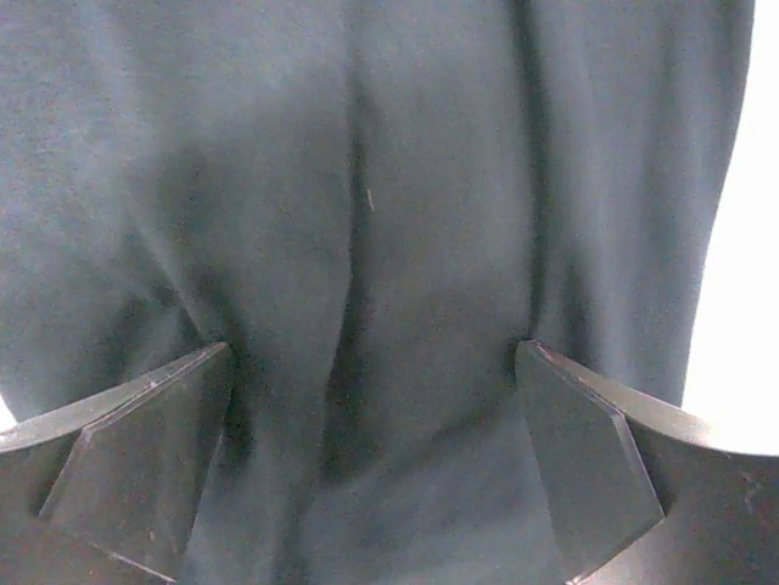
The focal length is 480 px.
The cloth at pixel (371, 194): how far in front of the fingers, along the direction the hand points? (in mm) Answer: 24 mm
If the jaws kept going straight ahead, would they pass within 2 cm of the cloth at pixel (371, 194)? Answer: no
